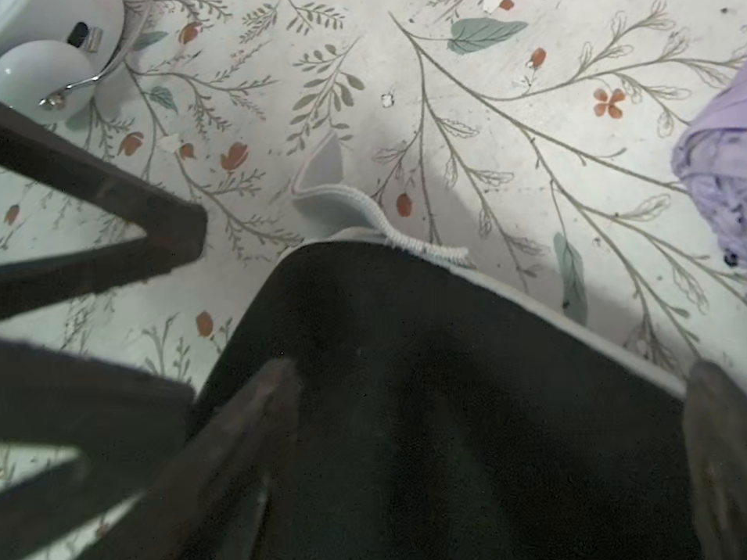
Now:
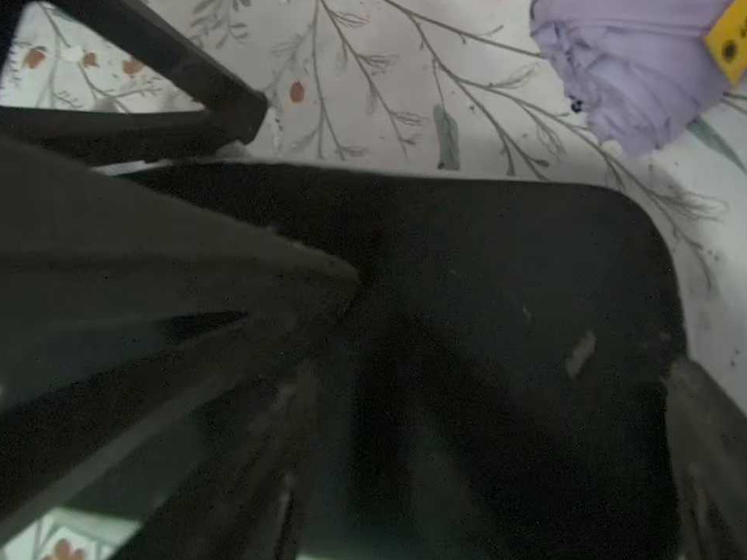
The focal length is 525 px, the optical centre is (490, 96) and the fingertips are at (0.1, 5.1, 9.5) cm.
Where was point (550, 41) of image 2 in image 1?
[707, 190]
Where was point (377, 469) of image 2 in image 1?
out of view
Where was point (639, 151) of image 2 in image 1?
out of view
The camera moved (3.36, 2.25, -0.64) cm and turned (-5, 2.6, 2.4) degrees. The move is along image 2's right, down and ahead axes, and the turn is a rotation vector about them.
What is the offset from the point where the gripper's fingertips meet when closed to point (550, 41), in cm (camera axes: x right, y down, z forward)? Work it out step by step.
Match in image 1: (707, 190)
Lens distortion: small
With the camera's turn undone = (707, 190) rotated by (5, -2.6, -2.4) degrees = (680, 134)
Disparity in x = 680 − 550 = 130 px
Pixels from centre = 680 − 490 = 190 px
Depth = (focal length × move right − pixels from centre × move ahead) ÷ disparity = (525 × 3.36 − 190 × (-0.64)) ÷ 130 = (1764 − (-121.6)) ÷ 130 = 1885.6 ÷ 130 = 14.5 cm
Right of the camera = (x − centre x) × depth ÷ focal length = (550 − 490) × 14.5 ÷ 525 = 1.7 cm
Down from the camera = (y − centre y) × depth ÷ focal length = (41 − 96) × 14.5 ÷ 525 = -1.5 cm
From the fingertips = (right, down, depth) − fingertips = (1.7, -1.5, 14.5) − (0.1, 5.1, 9.5) = (1.6, -6.6, 5.0) cm
Between the fingers? no
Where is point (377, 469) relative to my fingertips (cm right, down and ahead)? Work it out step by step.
Match in image 1: out of view, so can't triangulate
Depth by eye ≈ 12.1 cm
Right of the camera ≈ -2.6 cm
Down from the camera ≈ 8.0 cm
From the fingertips = (right, down, depth) − fingertips = (-2.6, 8.0, 12.1) − (0.1, 5.1, 9.5) = (-2.7, 2.9, 2.6) cm
Between the fingers? no
